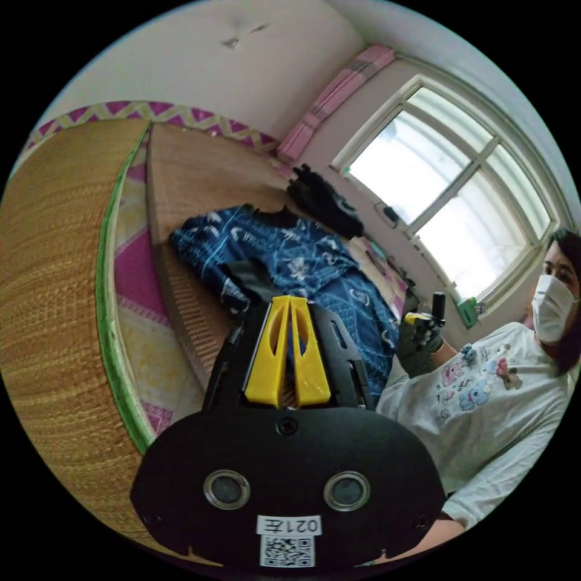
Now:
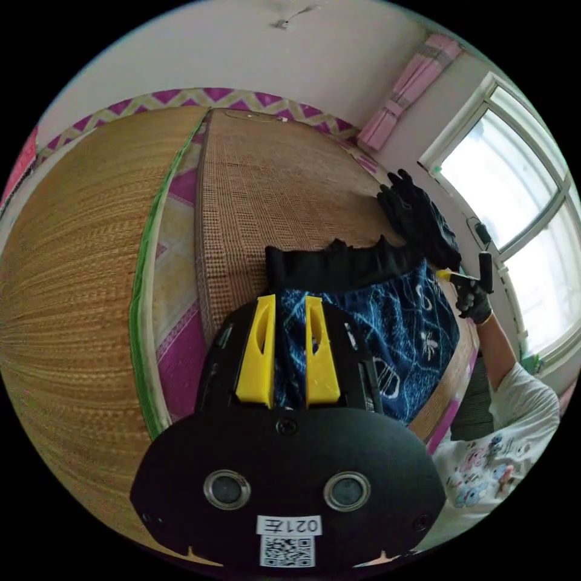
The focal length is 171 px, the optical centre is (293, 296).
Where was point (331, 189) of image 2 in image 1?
[246, 181]
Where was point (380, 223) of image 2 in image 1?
[286, 203]
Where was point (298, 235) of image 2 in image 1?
[217, 201]
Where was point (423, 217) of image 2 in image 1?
[320, 193]
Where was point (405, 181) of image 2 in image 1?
[306, 171]
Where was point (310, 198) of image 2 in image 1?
[228, 184]
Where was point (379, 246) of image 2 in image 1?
[282, 212]
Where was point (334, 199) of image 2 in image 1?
[248, 187]
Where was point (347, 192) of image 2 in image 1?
[259, 184]
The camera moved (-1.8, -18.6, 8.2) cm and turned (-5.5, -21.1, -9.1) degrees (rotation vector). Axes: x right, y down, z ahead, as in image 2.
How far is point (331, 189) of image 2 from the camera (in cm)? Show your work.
Match in image 1: (246, 181)
Lens distortion: too large to triangulate
Depth by eye: about 46.8 cm
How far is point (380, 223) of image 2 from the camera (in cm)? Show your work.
Match in image 1: (286, 203)
Lens distortion: too large to triangulate
Depth by eye: about 48.8 cm
